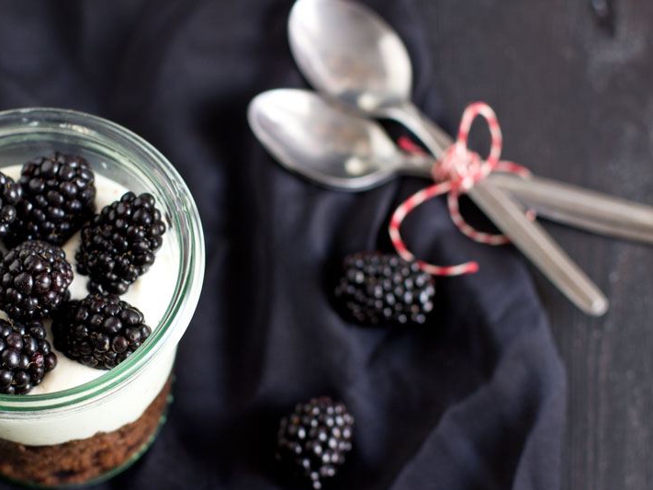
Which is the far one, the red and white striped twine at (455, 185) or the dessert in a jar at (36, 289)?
The red and white striped twine
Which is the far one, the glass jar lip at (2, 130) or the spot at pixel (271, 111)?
The spot at pixel (271, 111)
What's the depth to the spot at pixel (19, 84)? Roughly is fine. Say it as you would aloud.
Thirty-one centimetres
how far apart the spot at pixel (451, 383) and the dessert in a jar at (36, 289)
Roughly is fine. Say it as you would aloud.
Twelve centimetres
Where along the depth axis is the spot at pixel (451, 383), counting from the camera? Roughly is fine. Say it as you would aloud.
Twenty-nine centimetres
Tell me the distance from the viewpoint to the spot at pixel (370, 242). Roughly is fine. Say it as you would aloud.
Thirty centimetres
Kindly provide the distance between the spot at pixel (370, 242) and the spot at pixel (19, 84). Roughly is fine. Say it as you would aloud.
Eleven centimetres
